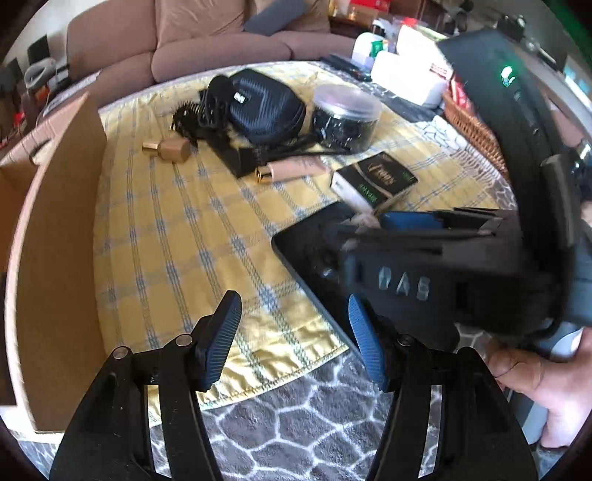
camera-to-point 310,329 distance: 141 mm
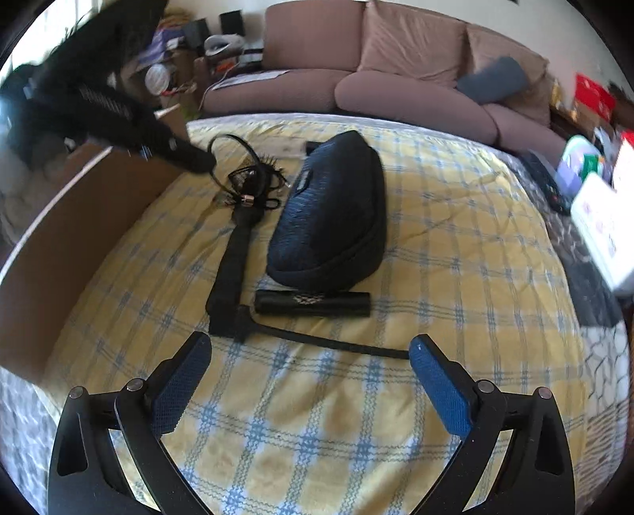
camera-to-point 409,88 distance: 676 mm
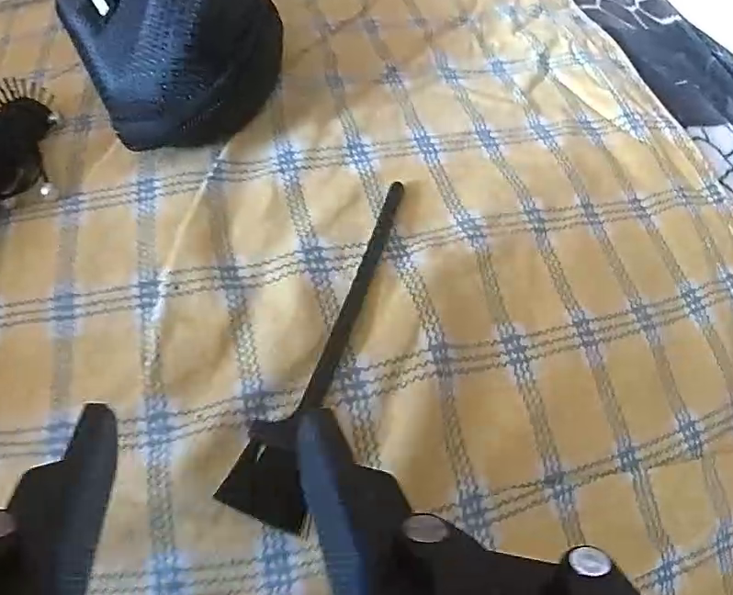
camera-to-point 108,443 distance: 101 mm
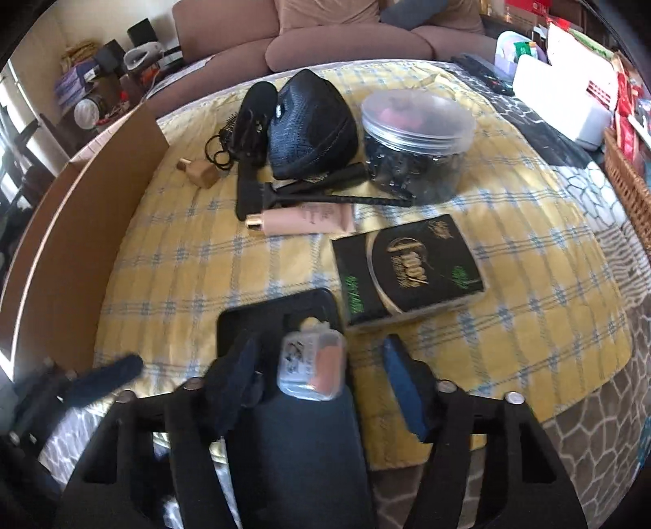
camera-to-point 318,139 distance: 163 mm
